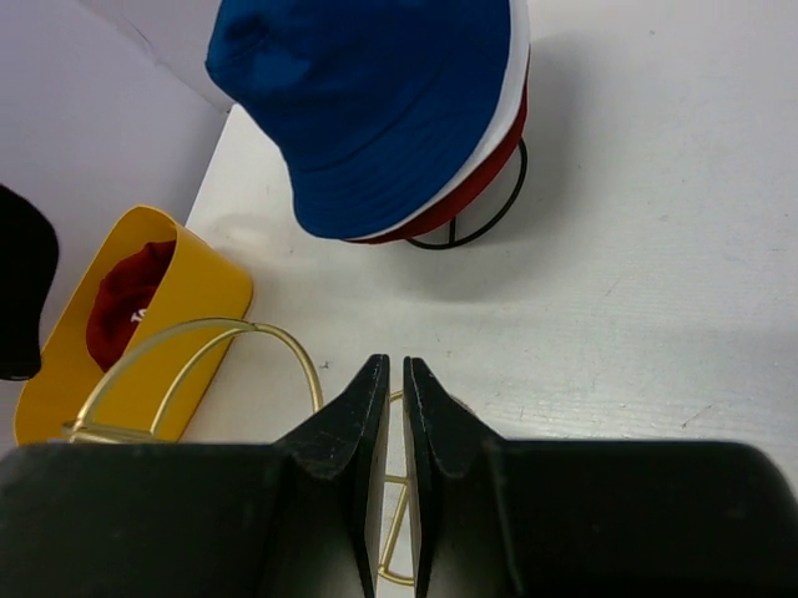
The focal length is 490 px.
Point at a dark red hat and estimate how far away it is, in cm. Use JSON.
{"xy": [129, 287], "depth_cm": 60.6}
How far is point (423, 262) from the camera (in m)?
0.46
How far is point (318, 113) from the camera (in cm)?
29.7
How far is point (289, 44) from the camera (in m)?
0.27
